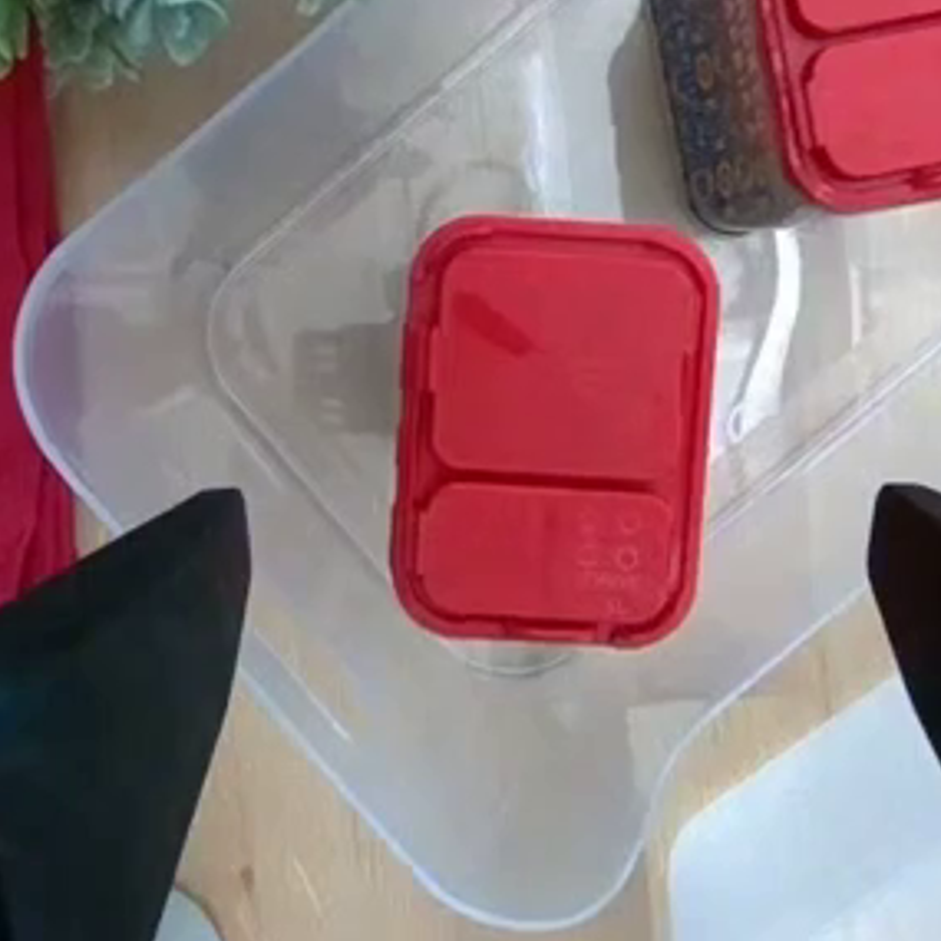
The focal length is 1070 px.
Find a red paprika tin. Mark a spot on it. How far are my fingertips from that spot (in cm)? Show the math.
Where the fingertips would meet: at (567, 526), depth ≈ 10.9 cm
Red paprika tin: at (556, 354), depth ≈ 16.5 cm
Forward = object depth - fingertip depth = 16.5 - 10.9 = 5.6 cm
Right of the fingertips ≈ 0.4 cm
Down from the fingertips ≈ -1.7 cm
Straight-line distance = √(forward² + right² + down²) = √(5.6² + 0.4² + (-1.7)²) = 5.9 cm
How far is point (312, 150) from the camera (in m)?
0.249
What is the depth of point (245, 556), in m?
0.102
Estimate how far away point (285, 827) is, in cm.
25.8
